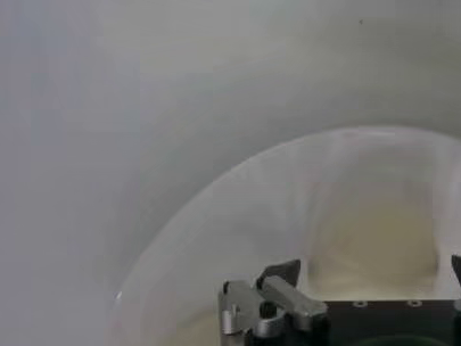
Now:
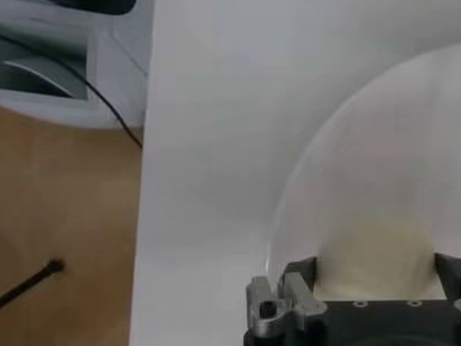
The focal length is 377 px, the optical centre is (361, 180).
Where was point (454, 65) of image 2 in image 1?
[317, 153]
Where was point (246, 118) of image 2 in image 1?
[82, 211]
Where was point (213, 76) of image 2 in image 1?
[38, 163]
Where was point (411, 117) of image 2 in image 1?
[272, 210]
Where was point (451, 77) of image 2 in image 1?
[315, 166]
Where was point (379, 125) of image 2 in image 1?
[234, 221]
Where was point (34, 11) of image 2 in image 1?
out of view
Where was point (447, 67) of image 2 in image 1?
[309, 156]
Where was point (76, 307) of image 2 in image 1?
out of view
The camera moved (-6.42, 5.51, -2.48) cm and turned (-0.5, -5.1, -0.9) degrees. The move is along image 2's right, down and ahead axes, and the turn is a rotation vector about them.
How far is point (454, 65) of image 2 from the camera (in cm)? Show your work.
Same point in image 1: (317, 153)
Lens distortion: small
With the camera's turn undone = (317, 153) rotated by (0.5, 5.1, 0.9) degrees = (351, 149)
Shift in x = 351 - 454 = -103 px
Pixels from centre = 351 - 361 = -10 px
Depth = (focal length * move right - pixels from centre * move ahead) / shift = (377 * (-6.42) - (-10) * (-2.48)) / (-103) = (-2420.34 - 24.8) / (-103) = -2445.14 / (-103) = 23.7 cm
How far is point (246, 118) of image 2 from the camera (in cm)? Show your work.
Same point in image 1: (82, 211)
Lens distortion: small
With the camera's turn undone = (82, 211) rotated by (0.5, 5.1, 0.9) degrees = (131, 202)
Shift in x = 131 - 246 = -115 px
Pixels from centre = 131 - 361 = -230 px
Depth = (focal length * move right - pixels from centre * move ahead) / shift = (377 * (-6.42) - (-230) * (-2.48)) / (-115) = (-2420.34 - 570.4) / (-115) = -2990.74 / (-115) = 26.0 cm
